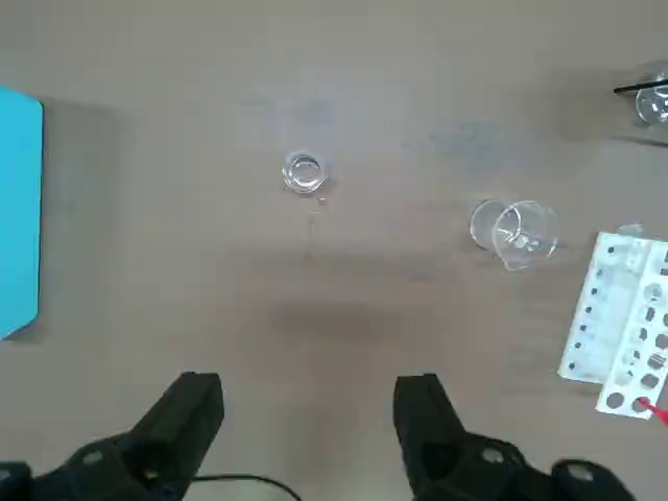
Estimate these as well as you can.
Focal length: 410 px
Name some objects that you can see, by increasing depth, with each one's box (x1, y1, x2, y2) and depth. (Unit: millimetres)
1. glass beaker: [283, 151, 329, 196]; 539 mm
2. glass beaker: [470, 199, 558, 270]; 554 mm

